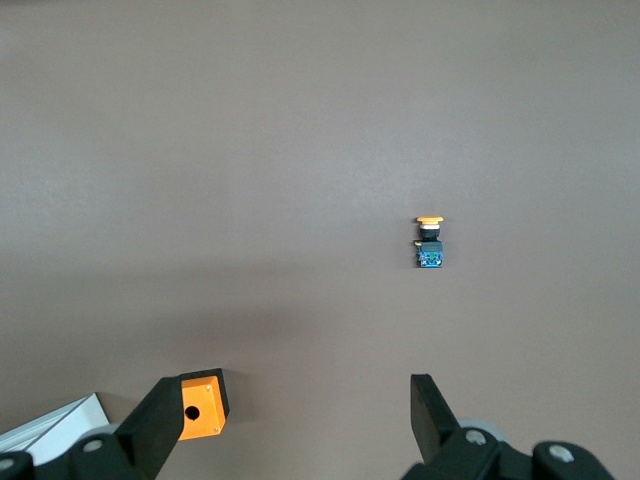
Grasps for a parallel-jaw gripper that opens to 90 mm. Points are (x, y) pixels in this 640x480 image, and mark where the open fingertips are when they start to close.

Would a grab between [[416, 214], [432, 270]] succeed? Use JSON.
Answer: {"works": true}

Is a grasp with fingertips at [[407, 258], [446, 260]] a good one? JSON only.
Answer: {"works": true}

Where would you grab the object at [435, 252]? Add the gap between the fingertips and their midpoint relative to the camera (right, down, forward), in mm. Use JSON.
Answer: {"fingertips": [[408, 242], [444, 242]], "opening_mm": 56, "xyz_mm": [161, 1, 599]}

